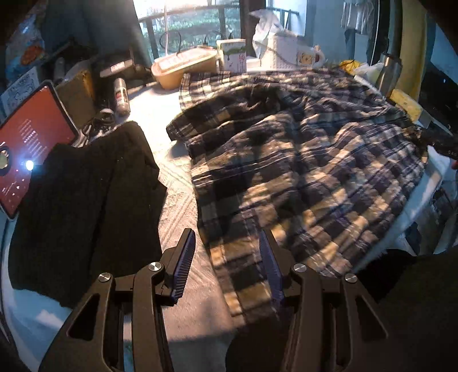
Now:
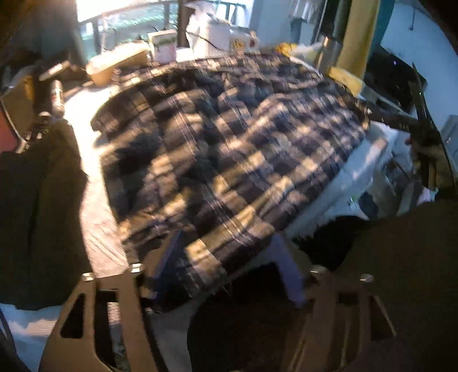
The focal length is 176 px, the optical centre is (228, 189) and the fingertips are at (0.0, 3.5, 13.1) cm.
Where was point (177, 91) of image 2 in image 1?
[262, 111]
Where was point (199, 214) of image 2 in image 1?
[293, 246]
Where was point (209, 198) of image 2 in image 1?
[299, 230]
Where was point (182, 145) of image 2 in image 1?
[278, 175]
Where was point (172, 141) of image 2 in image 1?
[268, 170]
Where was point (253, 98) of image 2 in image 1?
[330, 124]
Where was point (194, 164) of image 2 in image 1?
[290, 196]
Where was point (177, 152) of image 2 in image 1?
[274, 182]
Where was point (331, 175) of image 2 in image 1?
[396, 214]
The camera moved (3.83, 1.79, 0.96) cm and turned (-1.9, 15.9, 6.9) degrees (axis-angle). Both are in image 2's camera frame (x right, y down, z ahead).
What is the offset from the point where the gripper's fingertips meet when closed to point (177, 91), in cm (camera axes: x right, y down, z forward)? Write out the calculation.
Match in image 1: (262, 111)
Lens distortion: too large to triangulate
Depth by eye ≈ 19.6 cm
Right of the camera ≈ -6.6 cm
Down from the camera ≈ -12.6 cm
From the fingertips = (right, down, depth) - fingertips = (-6.6, -12.6, 19.6) - (0.0, 3.5, 13.1) = (-6.6, -16.1, 6.5) cm
If I closed now, would that point be between the fingertips? no
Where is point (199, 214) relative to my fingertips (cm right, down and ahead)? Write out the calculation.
Match in image 1: (293, 246)
Lens distortion: too large to triangulate
Depth by eye ≈ 12.8 cm
Right of the camera = (x - centre x) × depth / focal length = (199 - 228) × 12.8 / 176 = -2.1 cm
Down from the camera = (y - centre y) × depth / focal length = (214 - 189) × 12.8 / 176 = 1.8 cm
From the fingertips = (right, down, depth) - fingertips = (-2.1, 1.8, 12.8) - (0.0, 3.5, 13.1) = (-2.1, -1.7, -0.3) cm
If I closed now, would that point be between the fingertips? maybe
